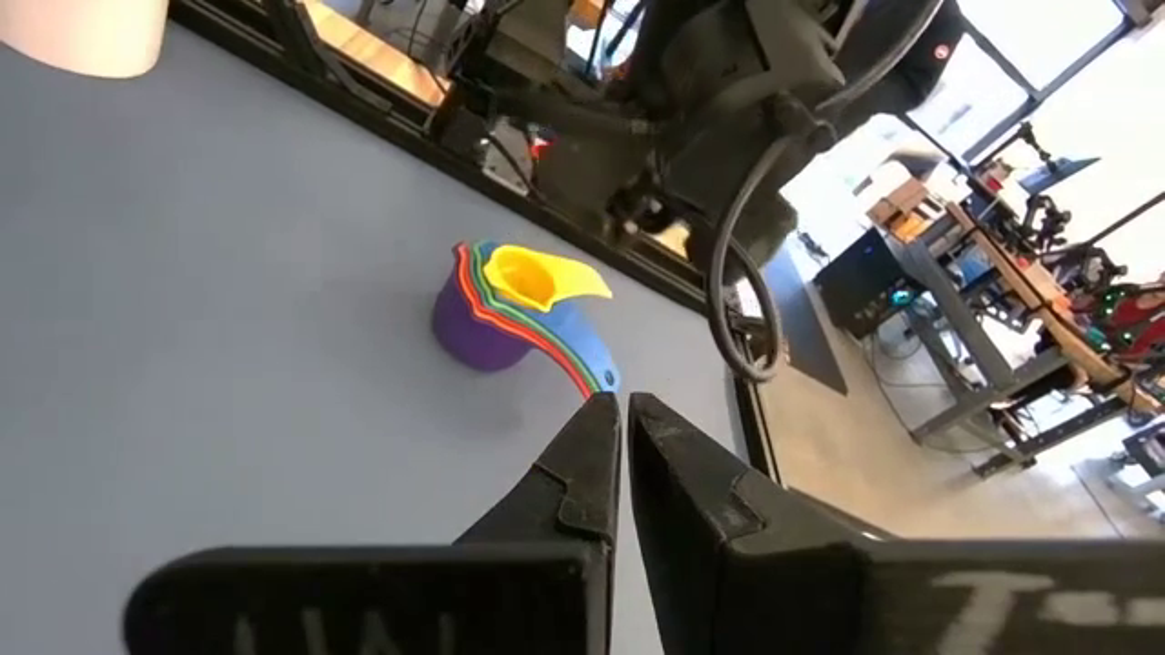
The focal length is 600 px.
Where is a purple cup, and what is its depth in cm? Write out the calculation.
Location: (476, 342)
Endpoints: (439, 296), (505, 366)
Size in the image = √((505 - 439)² + (366 - 296)²) = 96 px
Real size ≈ 6.8 cm
Depth = focal length × real size / size in the image = 600 × 6.8 / 96 = 42.5 cm
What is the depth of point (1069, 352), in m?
2.659
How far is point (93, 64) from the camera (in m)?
0.395
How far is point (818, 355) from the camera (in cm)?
297.9
